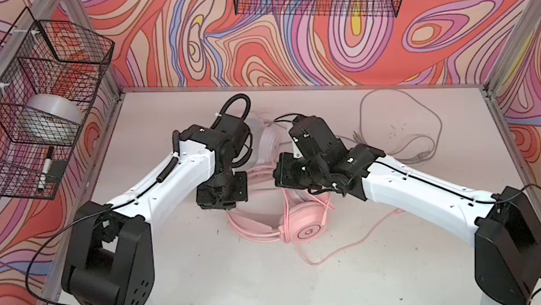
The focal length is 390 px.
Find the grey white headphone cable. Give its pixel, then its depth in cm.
(440, 131), 114.1 cm
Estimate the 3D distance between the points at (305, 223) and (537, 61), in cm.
80.1
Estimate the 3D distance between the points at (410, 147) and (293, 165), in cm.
43.2
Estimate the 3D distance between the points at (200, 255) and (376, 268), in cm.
39.3
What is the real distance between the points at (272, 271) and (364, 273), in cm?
20.1
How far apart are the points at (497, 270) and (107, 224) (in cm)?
48.5
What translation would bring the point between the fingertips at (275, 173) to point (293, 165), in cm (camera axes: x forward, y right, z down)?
-9.6, 3.8, -2.7
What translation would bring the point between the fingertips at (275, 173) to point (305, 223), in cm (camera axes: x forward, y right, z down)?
-7.1, 6.3, 9.2
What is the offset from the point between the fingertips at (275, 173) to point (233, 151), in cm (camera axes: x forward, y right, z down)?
-17.8, -6.7, -5.9
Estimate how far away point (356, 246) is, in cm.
91.2
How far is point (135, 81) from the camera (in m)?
1.255
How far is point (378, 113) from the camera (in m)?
1.186
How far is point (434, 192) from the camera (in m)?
0.535
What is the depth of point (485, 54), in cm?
121.2
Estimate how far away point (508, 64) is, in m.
1.213
